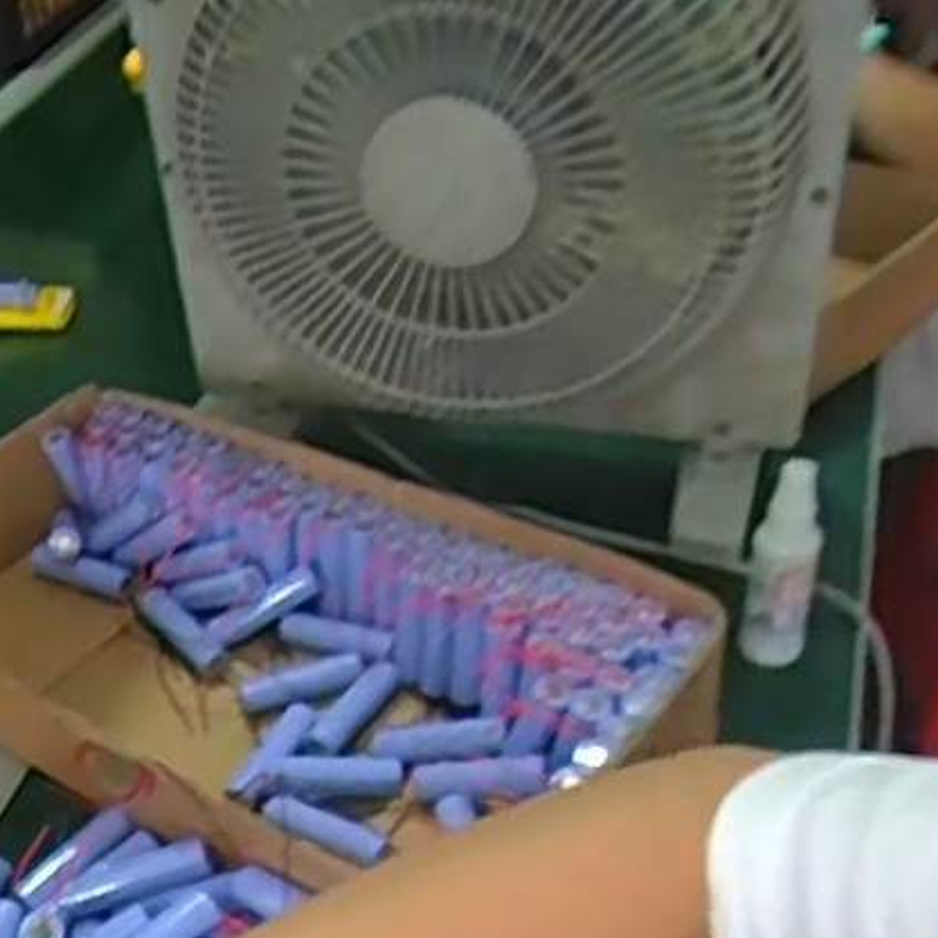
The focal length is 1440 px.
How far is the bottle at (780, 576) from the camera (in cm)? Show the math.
Edge pixels: (802, 457), (764, 667)
Physical size: about 10.8 cm
Size in the image = sqrt((802 - 764)^2 + (667 - 457)^2) = 213 px
Depth = focal length * physical size / size in the image = 1440 * 10.8 / 213 = 73.0 cm
